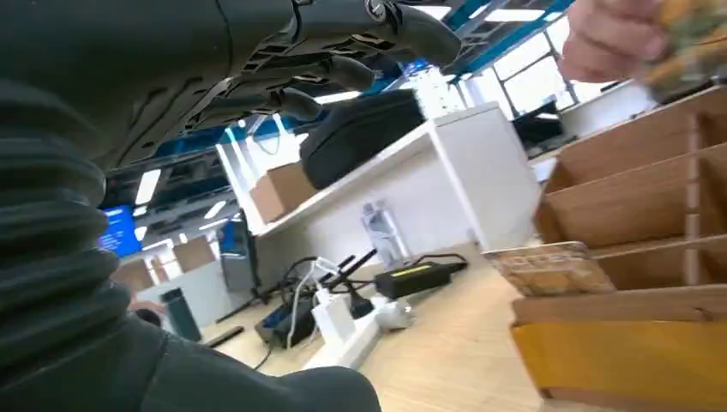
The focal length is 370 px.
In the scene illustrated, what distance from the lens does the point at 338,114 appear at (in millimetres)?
690
